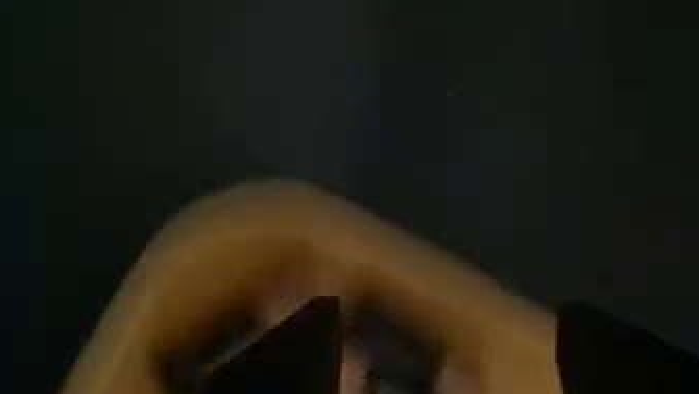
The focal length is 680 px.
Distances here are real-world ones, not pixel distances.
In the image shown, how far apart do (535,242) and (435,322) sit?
6.9 centimetres

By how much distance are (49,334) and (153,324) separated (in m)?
0.057

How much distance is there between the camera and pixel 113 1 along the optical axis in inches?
8.02

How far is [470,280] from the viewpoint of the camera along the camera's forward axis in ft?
0.734

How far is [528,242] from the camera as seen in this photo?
8.99 inches

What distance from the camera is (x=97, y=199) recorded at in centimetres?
20.0

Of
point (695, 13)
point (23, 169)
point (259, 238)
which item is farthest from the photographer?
point (695, 13)

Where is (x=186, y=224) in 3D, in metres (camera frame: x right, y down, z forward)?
(-0.048, 0.008, 0.205)

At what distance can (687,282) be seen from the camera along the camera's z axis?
0.791 ft

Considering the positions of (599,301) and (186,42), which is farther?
(599,301)

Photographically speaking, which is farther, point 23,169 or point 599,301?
point 599,301

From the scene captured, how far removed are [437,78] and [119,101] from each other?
0.099 meters

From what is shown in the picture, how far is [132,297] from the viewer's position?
148 mm

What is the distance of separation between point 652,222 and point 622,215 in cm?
1.2

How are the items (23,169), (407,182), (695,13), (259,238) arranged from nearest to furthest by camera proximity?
1. (259,238)
2. (23,169)
3. (407,182)
4. (695,13)

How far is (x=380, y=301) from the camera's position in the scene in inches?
6.71

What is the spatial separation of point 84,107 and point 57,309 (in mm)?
59

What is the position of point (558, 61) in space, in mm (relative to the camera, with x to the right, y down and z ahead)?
(73, -47, 234)

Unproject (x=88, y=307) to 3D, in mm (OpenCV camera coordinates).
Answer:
(-75, 32, 198)

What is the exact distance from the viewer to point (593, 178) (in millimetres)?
235

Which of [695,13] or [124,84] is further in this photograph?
[695,13]

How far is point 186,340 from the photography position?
17.5cm

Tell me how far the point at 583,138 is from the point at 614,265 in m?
0.047
